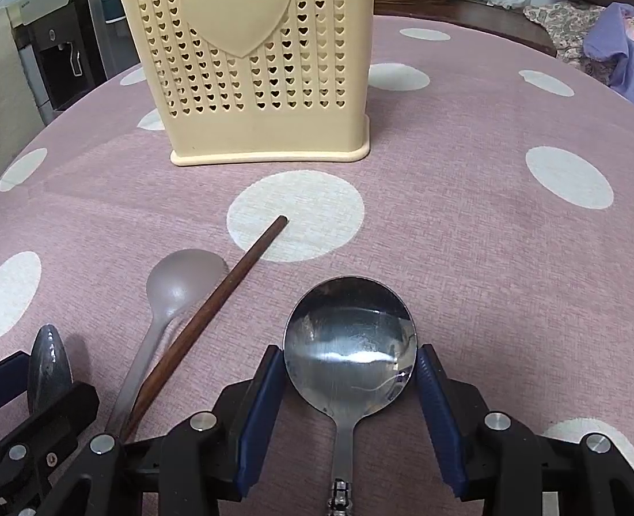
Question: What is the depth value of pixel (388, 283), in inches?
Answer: 5.8

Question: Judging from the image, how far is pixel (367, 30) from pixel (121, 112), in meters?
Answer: 0.278

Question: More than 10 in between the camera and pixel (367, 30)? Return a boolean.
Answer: False

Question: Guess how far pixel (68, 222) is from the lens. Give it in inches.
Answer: 7.7

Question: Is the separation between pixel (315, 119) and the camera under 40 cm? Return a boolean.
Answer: True

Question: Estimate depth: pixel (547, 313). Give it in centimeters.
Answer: 13.1

